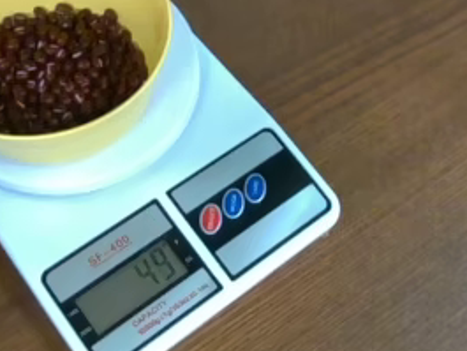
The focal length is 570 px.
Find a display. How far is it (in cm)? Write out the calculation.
Location: (154, 270)
Opposite edges: (87, 317), (176, 253)
Size in the image = √((176 − 87)² + (317 − 253)²) = 110 px
Real size ≈ 5.2 cm
Depth = focal length × real size ÷ size in the image = 570 × 5.2 ÷ 110 = 26.9 cm
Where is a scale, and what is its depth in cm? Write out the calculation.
Location: (145, 230)
Opposite edges: (10, 257), (247, 92)
Size in the image = √((247 − 10)² + (257 − 92)²) = 289 px
Real size ≈ 15.1 cm
Depth = focal length × real size ÷ size in the image = 570 × 15.1 ÷ 289 = 29.8 cm
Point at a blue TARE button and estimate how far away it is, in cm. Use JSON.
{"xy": [256, 182], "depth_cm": 29.8}
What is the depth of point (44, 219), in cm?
27.9
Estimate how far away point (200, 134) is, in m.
0.30
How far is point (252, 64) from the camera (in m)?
0.35
